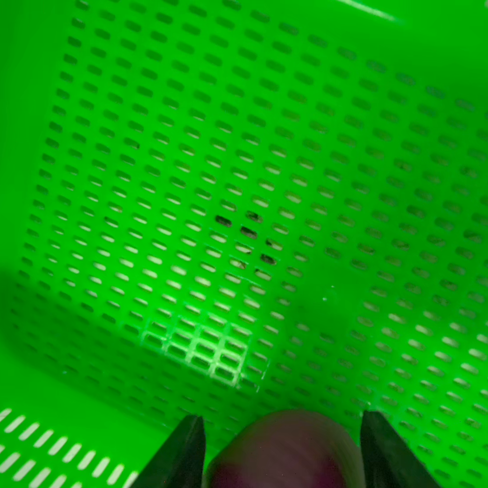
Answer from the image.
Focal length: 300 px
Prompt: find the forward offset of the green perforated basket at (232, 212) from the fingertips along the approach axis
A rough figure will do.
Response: 0.06 meters ahead.

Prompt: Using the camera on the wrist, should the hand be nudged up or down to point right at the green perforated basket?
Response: Needs to go up.

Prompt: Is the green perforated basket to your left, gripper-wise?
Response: yes

